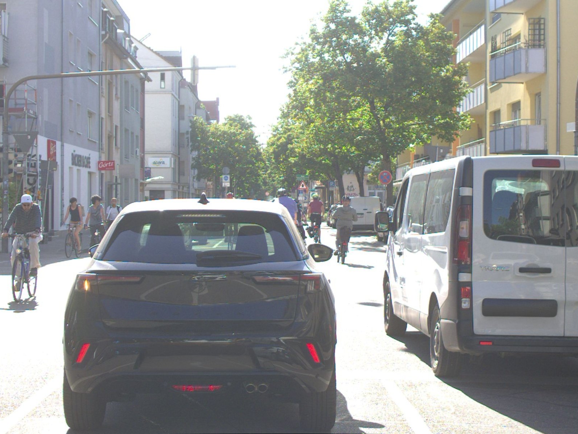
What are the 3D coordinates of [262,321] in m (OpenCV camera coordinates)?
(-0.16, 0.64, 7.57)

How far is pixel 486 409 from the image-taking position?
30.8 feet

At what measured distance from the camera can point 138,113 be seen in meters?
73.3

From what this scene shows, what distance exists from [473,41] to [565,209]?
55.3 meters

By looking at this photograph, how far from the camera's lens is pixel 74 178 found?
4963cm

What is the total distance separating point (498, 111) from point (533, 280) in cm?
4837

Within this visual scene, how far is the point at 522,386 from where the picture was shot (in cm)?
1066

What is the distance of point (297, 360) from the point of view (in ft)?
24.9

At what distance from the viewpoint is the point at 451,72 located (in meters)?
56.4

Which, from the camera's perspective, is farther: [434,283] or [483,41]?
[483,41]

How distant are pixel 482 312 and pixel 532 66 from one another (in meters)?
36.7

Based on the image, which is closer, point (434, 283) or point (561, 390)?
point (561, 390)

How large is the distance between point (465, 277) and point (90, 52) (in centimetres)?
4679

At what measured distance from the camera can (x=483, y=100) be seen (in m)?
61.7

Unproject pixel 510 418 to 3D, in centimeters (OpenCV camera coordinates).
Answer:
(160, 144, 895)

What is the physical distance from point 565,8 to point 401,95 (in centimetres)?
960

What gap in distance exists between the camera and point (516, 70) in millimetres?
47134

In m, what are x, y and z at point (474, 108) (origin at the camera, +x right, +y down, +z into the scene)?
(9.54, -5.56, 63.94)

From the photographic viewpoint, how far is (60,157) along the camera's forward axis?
46.5m

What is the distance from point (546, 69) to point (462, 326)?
3647 centimetres

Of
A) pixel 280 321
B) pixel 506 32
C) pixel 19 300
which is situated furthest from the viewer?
pixel 506 32

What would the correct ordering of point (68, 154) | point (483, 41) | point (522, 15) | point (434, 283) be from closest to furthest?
point (434, 283) → point (68, 154) → point (522, 15) → point (483, 41)

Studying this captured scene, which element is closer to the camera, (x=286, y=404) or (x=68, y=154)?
(x=286, y=404)
